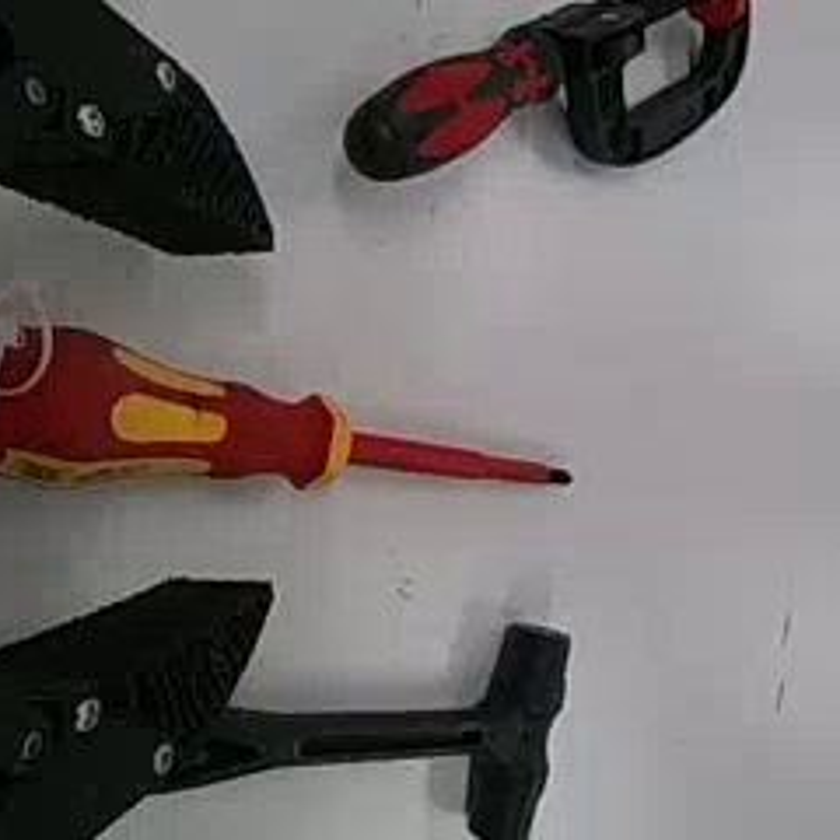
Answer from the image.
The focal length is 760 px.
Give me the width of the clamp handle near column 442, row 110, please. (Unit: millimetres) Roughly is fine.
23
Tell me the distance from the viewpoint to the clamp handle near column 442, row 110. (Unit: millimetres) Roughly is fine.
198
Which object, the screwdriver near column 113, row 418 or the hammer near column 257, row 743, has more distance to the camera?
hammer
